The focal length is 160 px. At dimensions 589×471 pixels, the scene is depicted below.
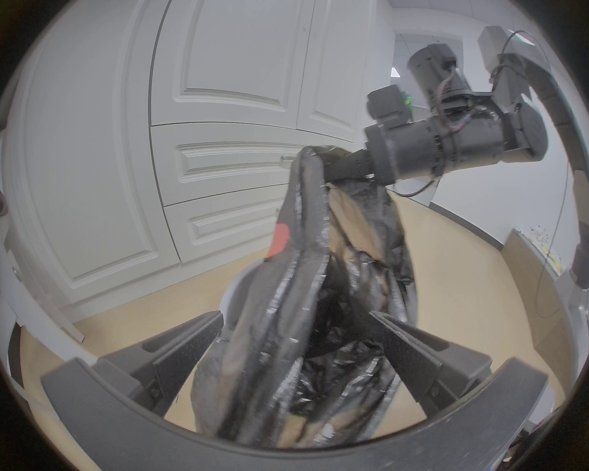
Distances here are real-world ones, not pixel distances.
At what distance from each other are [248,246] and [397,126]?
54.7cm

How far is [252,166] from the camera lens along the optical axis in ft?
1.381

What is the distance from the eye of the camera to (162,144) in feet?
0.801

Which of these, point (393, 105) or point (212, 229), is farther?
point (212, 229)

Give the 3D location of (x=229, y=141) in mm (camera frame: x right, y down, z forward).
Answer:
(-160, -233, 341)

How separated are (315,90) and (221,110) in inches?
12.78

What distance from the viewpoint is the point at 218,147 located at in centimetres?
33.3

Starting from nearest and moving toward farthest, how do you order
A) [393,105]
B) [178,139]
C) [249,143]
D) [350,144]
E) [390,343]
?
[390,343]
[393,105]
[178,139]
[249,143]
[350,144]

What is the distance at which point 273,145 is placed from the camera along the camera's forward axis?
16.77 inches

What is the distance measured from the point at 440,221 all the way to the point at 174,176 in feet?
6.819

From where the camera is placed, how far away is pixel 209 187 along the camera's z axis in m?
0.369

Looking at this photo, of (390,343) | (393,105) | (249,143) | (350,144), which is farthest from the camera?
(350,144)

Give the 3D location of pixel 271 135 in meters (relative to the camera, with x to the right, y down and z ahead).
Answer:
(-0.065, -0.286, 0.404)

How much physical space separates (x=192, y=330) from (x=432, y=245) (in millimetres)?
1265

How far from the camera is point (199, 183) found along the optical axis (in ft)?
1.135

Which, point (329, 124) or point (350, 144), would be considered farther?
point (350, 144)

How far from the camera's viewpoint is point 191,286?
441 millimetres

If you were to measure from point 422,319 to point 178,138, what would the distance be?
2.841 feet

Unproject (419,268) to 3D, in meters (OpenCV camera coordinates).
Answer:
(0.622, 0.159, 0.653)

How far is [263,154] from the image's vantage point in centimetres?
42.0

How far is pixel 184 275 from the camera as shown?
441mm

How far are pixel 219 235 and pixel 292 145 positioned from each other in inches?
14.37
